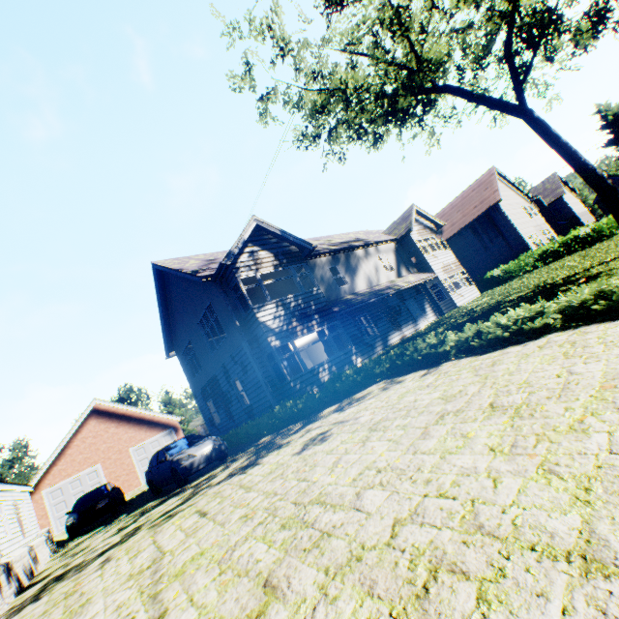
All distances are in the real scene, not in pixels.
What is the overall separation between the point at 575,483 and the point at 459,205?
126 ft

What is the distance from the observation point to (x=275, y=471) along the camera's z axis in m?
5.96

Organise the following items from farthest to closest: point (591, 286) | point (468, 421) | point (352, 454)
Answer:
point (591, 286)
point (352, 454)
point (468, 421)

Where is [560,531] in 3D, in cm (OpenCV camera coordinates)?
(166, 147, 205)

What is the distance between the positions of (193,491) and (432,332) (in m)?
11.0

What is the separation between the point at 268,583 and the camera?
9.44ft

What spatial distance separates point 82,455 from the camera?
23453mm

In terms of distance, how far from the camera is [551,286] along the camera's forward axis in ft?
36.1

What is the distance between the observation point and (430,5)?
43.1 ft

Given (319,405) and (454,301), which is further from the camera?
(454,301)

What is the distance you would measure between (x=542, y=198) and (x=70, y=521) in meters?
66.9

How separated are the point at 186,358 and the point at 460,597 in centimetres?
2141

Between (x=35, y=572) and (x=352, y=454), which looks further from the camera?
(x=35, y=572)

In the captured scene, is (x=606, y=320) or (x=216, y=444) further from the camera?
(x=216, y=444)

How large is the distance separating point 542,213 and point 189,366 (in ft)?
186

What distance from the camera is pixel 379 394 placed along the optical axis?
8.27m

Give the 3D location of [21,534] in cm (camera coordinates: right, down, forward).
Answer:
(-1452, 1135, 1562)

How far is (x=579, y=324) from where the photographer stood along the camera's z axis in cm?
630

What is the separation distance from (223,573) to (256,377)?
1037 centimetres

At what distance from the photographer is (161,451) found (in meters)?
12.4

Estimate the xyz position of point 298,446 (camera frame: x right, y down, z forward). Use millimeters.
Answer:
(-249, 3068, 6938)

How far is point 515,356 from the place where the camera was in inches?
240

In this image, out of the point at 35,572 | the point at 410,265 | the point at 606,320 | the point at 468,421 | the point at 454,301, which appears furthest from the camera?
the point at 410,265
